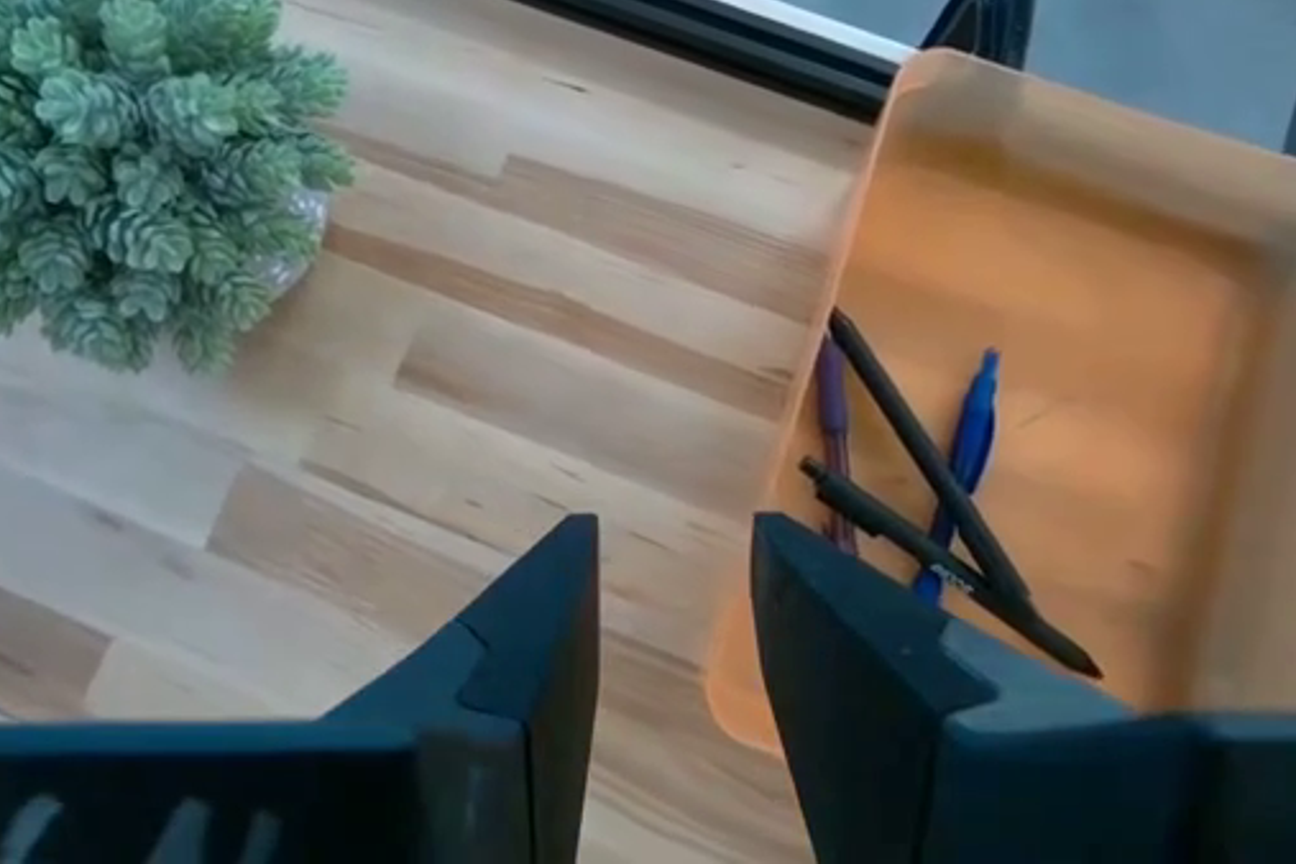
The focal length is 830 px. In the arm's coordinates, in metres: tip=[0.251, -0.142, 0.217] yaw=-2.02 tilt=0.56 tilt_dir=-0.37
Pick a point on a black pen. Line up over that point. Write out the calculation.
Black pen: pixel (878, 520)
Where the gripper would land: (663, 564)
Error right in the image ≈ 0.080 m
Error up in the image ≈ 0.016 m
Image right, in the arm's axes = (cos(yaw), sin(yaw)) = (cos(-2.02), sin(-2.02)) = (-0.434, -0.901)
Image up, in the arm's axes = (-sin(yaw), cos(yaw)) = (0.901, -0.434)
Move = error right × image right + error up × image up = 0.080 × (-0.434, -0.901) + 0.016 × (0.901, -0.434) = (-0.020, -0.079) m
New position = tip + move = (0.251, -0.142) + (-0.020, -0.079) = (0.231, -0.221) m
Length of the move = √((-0.020)² + (-0.079)²) = 0.081 m
Lined up already (within 0.02 m)? 0.081 ≥ 0.02, so no
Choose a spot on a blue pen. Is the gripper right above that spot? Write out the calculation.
Blue pen: pixel (975, 430)
Where the gripper would land: (663, 564)
Error right in the image ≈ 0.126 m
Error up in the image ≈ 0.053 m
Image right, in the arm's axes = (cos(yaw), sin(yaw)) = (cos(-2.02), sin(-2.02)) = (-0.434, -0.901)
Image up, in the arm's axes = (-sin(yaw), cos(yaw)) = (0.901, -0.434)
Move = error right × image right + error up × image up = 0.126 × (-0.434, -0.901) + 0.053 × (0.901, -0.434) = (-0.007, -0.137) m
New position = tip + move = (0.251, -0.142) + (-0.007, -0.137) = (0.244, -0.279) m
Length of the move = √((-0.007)² + (-0.137)²) = 0.137 m
Lined up (within 0.02 m)? 0.137 ≥ 0.02, so no
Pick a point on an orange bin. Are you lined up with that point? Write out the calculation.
Orange bin: pixel (1166, 262)
Where the gripper would land: (663, 564)
Error right in the image ≈ 0.218 m
Error up in the image ≈ 0.127 m
Image right, in the arm's axes = (cos(yaw), sin(yaw)) = (cos(-2.02), sin(-2.02)) = (-0.434, -0.901)
Image up, in the arm's axes = (-sin(yaw), cos(yaw)) = (0.901, -0.434)
Move = error right × image right + error up × image up = 0.218 × (-0.434, -0.901) + 0.127 × (0.901, -0.434) = (0.020, -0.252) m
New position = tip + move = (0.251, -0.142) + (0.020, -0.252) = (0.271, -0.394) m
Length of the move = √(0.020² + (-0.252)²) = 0.253 m
Lined up (within 0.02 m)? 0.253 ≥ 0.02, so no
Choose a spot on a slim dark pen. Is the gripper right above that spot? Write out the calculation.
Slim dark pen: pixel (980, 540)
Where the gripper would land: (663, 564)
Error right in the image ≈ 0.119 m
Error up in the image ≈ 0.009 m
Image right, in the arm's axes = (cos(yaw), sin(yaw)) = (cos(-2.02), sin(-2.02)) = (-0.434, -0.901)
Image up, in the arm's axes = (-sin(yaw), cos(yaw)) = (0.901, -0.434)
Move = error right × image right + error up × image up = 0.119 × (-0.434, -0.901) + 0.009 × (0.901, -0.434) = (-0.044, -0.111) m
New position = tip + move = (0.251, -0.142) + (-0.044, -0.111) = (0.207, -0.253) m
Length of the move = √((-0.044)² + (-0.111)²) = 0.119 m
Lined up (within 0.02 m)? 0.119 ≥ 0.02, so no
